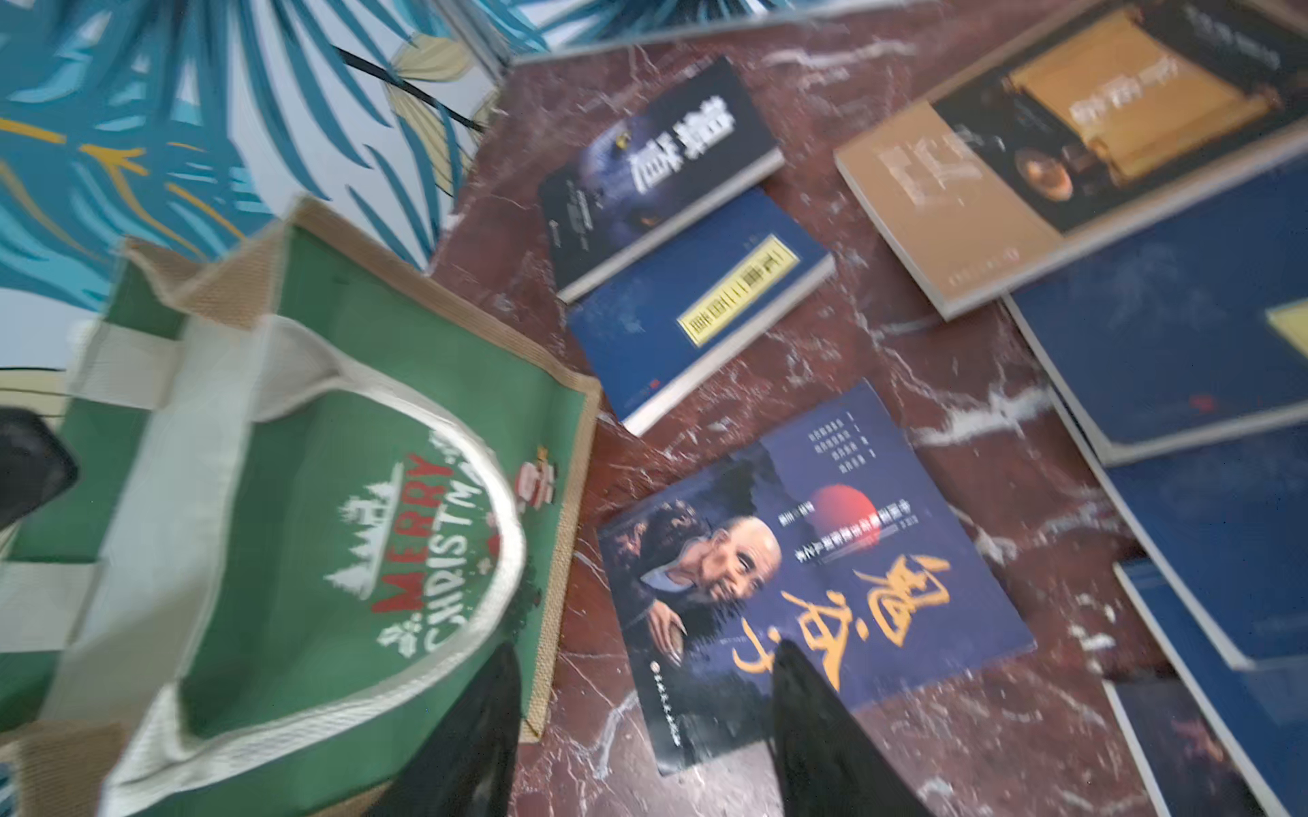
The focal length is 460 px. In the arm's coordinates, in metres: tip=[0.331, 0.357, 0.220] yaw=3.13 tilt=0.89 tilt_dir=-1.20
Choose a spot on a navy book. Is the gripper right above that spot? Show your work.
Navy book: at (811, 542)
Going straight down, the gripper lands at: (790, 607)
Gap right in the picture: about 0.016 m
Gap up in the picture: about 0.034 m
Picture right, in the arm's axes = (cos(yaw), sin(yaw)) = (cos(3.13), sin(3.13)) = (-1.000, 0.012)
Picture up, in the arm's axes = (-sin(yaw), cos(yaw)) = (-0.012, -1.000)
Move = gap right * picture right + gap up * picture up = 0.016 * (-1.000, 0.012) + 0.034 * (-0.012, -1.000) = (-0.016, -0.034) m
New position = tip + move = (0.331, 0.357) + (-0.016, -0.034) = (0.315, 0.323) m
Length of the move = sqrt((-0.016)^2 + (-0.034)^2) = 0.038 m
Lined up (within 0.02 m)? 0.038 >= 0.02, so no
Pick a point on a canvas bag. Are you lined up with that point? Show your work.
Canvas bag: at (283, 435)
Going straight down, the gripper lands at: (790, 607)
Gap right in the picture: about -0.166 m
Gap up in the picture: about 0.065 m
Picture right, in the arm's axes = (cos(yaw), sin(yaw)) = (cos(3.13), sin(3.13)) = (-1.000, 0.012)
Picture up, in the arm's axes = (-sin(yaw), cos(yaw)) = (-0.012, -1.000)
Move = gap right * picture right + gap up * picture up = -0.166 * (-1.000, 0.012) + 0.065 * (-0.012, -1.000) = (0.165, -0.067) m
New position = tip + move = (0.331, 0.357) + (0.165, -0.067) = (0.496, 0.290) m
Length of the move = sqrt(0.165^2 + (-0.067)^2) = 0.178 m
Lined up (within 0.02 m)? 0.178 >= 0.02, so no
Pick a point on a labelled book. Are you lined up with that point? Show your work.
Labelled book: at (1142, 103)
Going straight down, the gripper lands at: (790, 607)
Gap right in the picture: about 0.216 m
Gap up in the picture: about 0.251 m
Picture right, in the arm's axes = (cos(yaw), sin(yaw)) = (cos(3.13), sin(3.13)) = (-1.000, 0.012)
Picture up, in the arm's axes = (-sin(yaw), cos(yaw)) = (-0.012, -1.000)
Move = gap right * picture right + gap up * picture up = 0.216 * (-1.000, 0.012) + 0.251 * (-0.012, -1.000) = (-0.219, -0.248) m
New position = tip + move = (0.331, 0.357) + (-0.219, -0.248) = (0.112, 0.109) m
Length of the move = sqrt((-0.219)^2 + (-0.248)^2) = 0.331 m
Lined up (within 0.02 m)? 0.331 >= 0.02, so no
